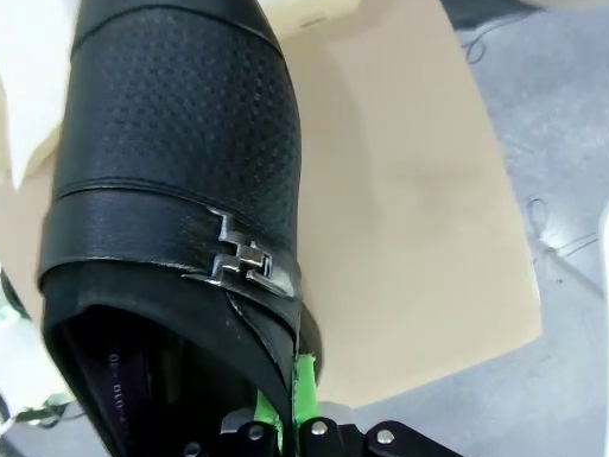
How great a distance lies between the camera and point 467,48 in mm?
1154

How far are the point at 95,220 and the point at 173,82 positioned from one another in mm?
46

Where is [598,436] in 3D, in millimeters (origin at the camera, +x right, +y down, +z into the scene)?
(1371, 937, 1489)

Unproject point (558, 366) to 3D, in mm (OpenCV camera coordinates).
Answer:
(996, 525, 1419)

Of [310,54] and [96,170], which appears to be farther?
[310,54]

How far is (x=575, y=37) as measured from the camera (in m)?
1.104

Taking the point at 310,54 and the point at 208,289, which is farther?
the point at 310,54

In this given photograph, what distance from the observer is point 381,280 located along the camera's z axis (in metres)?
0.437

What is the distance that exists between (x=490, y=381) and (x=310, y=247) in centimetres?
136.3

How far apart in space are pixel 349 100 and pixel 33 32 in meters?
0.316

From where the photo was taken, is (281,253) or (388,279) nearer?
(281,253)

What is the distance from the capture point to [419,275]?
43.3cm

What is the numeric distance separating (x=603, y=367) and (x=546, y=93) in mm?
1110

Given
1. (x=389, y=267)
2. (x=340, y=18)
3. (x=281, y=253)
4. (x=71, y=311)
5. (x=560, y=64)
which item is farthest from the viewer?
(x=560, y=64)

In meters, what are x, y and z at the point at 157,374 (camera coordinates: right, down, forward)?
(-0.045, 0.045, 0.123)

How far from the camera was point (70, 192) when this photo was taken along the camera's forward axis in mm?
102

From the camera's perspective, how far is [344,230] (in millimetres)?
425

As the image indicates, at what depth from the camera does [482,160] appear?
39.5 centimetres

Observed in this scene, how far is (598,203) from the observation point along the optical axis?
1.251 meters

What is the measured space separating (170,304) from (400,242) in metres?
0.354

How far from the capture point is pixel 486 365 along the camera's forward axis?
56.83 inches

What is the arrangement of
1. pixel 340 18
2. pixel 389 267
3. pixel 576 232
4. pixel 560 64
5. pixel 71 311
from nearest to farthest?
pixel 71 311 < pixel 340 18 < pixel 389 267 < pixel 560 64 < pixel 576 232
